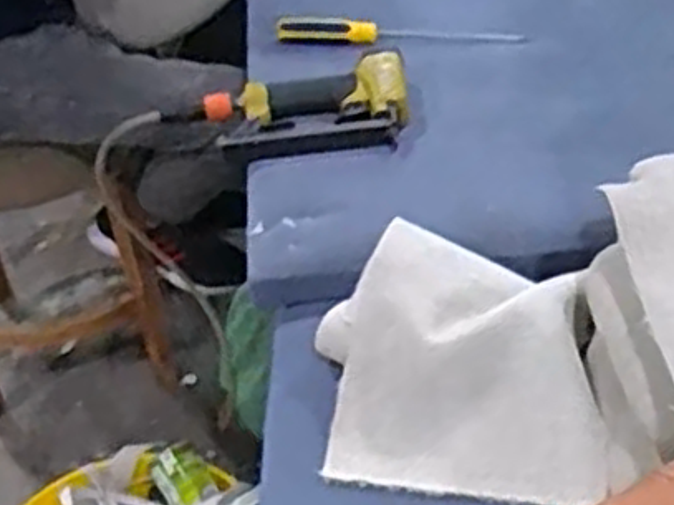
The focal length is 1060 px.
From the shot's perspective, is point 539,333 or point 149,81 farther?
point 149,81

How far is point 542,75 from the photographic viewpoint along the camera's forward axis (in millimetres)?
1151

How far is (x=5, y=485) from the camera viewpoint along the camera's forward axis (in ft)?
6.175

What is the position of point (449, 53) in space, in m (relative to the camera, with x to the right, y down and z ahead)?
(0.128, -0.224, 1.185)

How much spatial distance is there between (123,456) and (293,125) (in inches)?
19.67

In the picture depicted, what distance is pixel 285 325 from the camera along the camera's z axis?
0.948m

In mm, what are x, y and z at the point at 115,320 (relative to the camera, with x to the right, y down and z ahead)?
(-404, 125, 1986)

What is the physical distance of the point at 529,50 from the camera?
3.912 feet

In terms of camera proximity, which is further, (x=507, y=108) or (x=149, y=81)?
(x=149, y=81)

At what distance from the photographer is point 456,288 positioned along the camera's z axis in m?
0.864

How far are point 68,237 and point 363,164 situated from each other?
1.411 m

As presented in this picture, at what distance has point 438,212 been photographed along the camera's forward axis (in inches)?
38.95

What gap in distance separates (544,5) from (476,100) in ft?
0.740

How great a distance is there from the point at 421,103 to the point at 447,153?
82mm

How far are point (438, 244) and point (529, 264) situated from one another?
0.104 m

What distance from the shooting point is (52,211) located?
229.2 cm

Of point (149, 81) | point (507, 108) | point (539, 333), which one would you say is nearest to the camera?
point (539, 333)

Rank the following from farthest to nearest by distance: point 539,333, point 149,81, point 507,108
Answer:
1. point 149,81
2. point 507,108
3. point 539,333

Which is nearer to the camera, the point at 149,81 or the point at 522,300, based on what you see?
the point at 522,300

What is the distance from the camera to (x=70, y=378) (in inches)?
78.49

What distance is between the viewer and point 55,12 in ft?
5.077

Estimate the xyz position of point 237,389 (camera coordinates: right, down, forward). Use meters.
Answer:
(-0.124, 0.175, 1.357)

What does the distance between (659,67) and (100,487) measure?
32.50 inches
